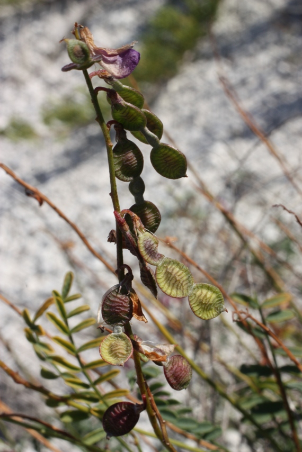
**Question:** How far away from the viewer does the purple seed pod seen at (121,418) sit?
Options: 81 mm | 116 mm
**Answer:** 116 mm

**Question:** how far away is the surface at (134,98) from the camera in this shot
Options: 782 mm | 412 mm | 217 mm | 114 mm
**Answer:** 114 mm

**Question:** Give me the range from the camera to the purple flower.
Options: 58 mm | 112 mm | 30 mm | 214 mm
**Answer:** 112 mm

